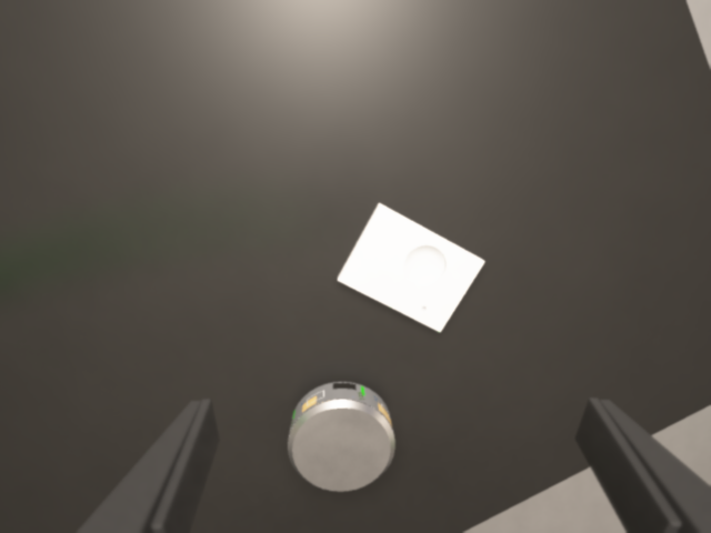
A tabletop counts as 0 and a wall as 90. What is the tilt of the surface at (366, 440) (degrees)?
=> 0
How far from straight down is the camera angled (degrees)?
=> 15
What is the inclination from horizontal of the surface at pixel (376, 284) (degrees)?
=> 0
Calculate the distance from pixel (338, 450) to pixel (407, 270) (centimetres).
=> 15.1
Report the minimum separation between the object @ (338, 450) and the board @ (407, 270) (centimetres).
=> 7.2
